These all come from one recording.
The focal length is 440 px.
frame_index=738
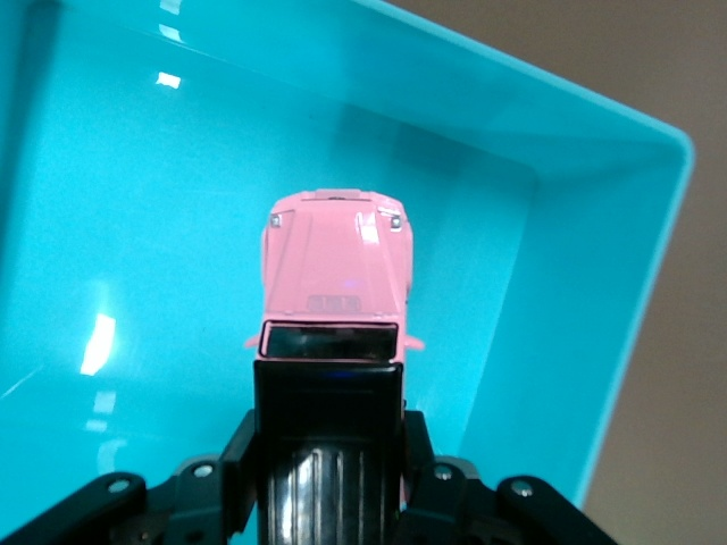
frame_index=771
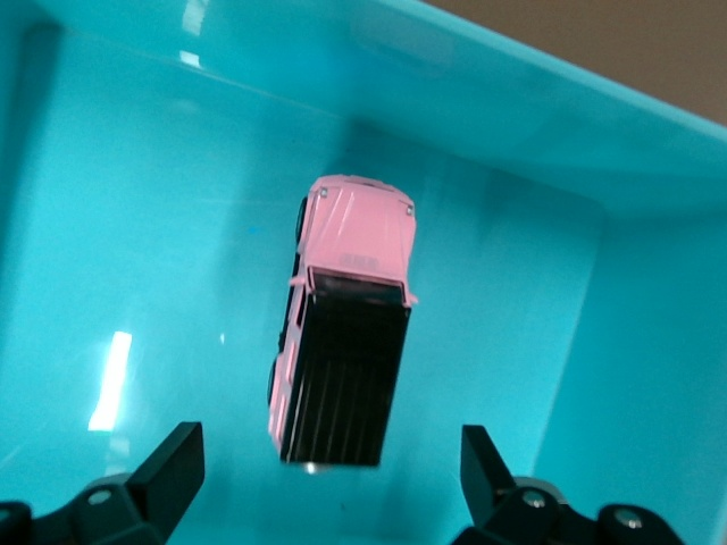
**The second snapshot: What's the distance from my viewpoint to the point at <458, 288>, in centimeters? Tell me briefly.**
Around 23.8cm.

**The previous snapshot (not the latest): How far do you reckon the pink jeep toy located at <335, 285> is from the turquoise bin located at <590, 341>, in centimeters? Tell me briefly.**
16.3cm or so.

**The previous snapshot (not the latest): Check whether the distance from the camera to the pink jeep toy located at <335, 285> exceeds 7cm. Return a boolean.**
true

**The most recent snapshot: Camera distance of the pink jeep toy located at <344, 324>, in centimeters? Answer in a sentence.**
I'd say 17.2cm.

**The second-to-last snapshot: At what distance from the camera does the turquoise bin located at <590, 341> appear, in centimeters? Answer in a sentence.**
Its depth is about 23.5cm.

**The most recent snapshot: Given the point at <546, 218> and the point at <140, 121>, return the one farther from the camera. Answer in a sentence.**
The more distant is the point at <546, 218>.

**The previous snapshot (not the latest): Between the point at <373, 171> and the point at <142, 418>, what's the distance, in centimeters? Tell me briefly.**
20.3cm or so.

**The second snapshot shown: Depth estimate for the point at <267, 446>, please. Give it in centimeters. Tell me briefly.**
22.3cm, roughly.

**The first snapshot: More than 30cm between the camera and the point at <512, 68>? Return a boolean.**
false

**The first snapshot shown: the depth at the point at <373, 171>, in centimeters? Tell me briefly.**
Maybe 27.5cm.

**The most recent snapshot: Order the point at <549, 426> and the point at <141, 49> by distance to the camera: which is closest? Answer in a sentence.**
It's the point at <141, 49>.

